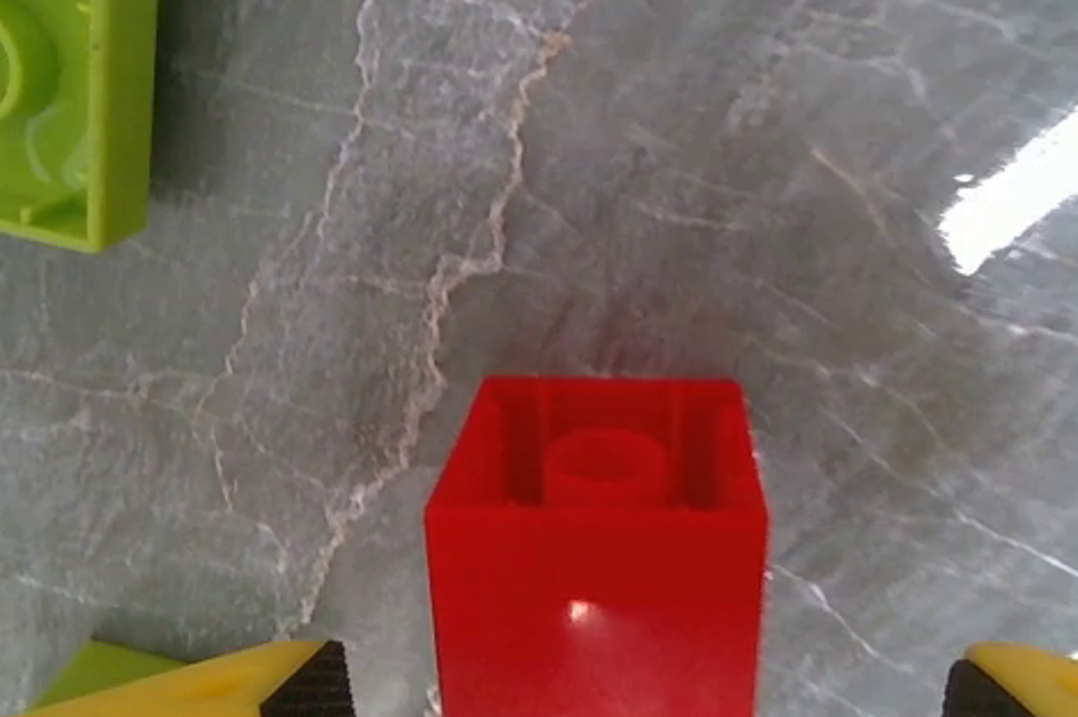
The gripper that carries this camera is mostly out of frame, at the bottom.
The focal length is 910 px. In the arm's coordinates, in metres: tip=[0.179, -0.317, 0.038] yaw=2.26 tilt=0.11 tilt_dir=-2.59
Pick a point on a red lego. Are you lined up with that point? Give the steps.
Red lego: at (596, 600)
Spot straight below the gripper: (646, 683)
Error right in the picture ≈ -0.005 m
Error up in the picture ≈ 0.013 m
Picture right, in the arm's axes = (cos(yaw), sin(yaw)) = (cos(2.26), sin(2.26)) = (-0.636, 0.772)
Picture up, in the arm's axes = (-sin(yaw), cos(yaw)) = (-0.772, -0.636)
Move = error right · picture right + error up · picture up = -0.005 · (-0.636, 0.772) + 0.013 · (-0.772, -0.636) = (-0.007, -0.012) m
Goal = tip + move = (0.179, -0.317) + (-0.007, -0.012) = (0.172, -0.329) m
Length of the move = √((-0.007)² + (-0.012)²) = 0.014 m
Lined up (within 0.02 m)? 0.014 < 0.02, so yes
